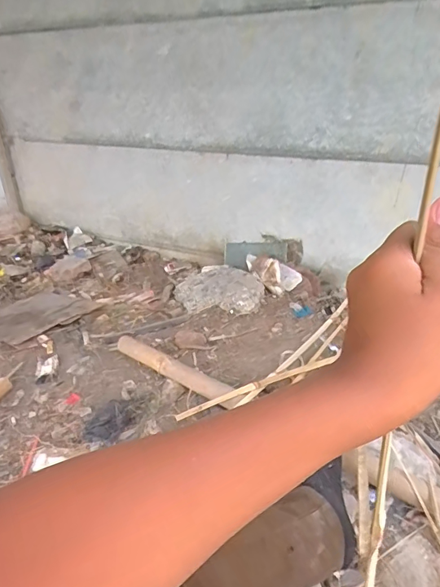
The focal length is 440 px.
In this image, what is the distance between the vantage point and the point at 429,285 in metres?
0.247

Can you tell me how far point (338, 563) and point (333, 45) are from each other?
1.172 m

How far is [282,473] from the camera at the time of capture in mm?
229

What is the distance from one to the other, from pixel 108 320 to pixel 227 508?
1183 millimetres

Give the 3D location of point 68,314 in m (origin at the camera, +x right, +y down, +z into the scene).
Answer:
(-0.476, 0.066, 1.369)

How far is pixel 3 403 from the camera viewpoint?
41.23 inches

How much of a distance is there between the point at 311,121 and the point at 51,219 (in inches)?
50.00

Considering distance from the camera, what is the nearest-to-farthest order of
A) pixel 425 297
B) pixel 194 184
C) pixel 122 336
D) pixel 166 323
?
pixel 425 297 → pixel 122 336 → pixel 166 323 → pixel 194 184

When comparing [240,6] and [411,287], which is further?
[240,6]

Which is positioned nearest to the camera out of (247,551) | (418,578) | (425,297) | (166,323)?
(425,297)

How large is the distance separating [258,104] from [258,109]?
0.012 m

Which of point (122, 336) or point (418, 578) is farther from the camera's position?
point (122, 336)

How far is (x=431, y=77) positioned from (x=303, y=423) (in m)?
1.116

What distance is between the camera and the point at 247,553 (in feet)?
1.841

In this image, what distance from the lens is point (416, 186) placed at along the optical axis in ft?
4.058

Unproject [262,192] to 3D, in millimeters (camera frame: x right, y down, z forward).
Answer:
(139, -331, 1427)

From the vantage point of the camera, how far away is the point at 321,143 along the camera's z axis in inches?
50.51

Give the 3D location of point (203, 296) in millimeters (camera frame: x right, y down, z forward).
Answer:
(-50, 10, 1356)

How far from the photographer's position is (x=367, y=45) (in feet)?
3.595

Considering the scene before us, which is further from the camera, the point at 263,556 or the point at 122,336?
the point at 122,336

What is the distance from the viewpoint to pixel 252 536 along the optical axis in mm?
570

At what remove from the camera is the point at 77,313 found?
4.513 feet

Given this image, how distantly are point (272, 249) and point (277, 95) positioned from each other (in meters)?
0.492
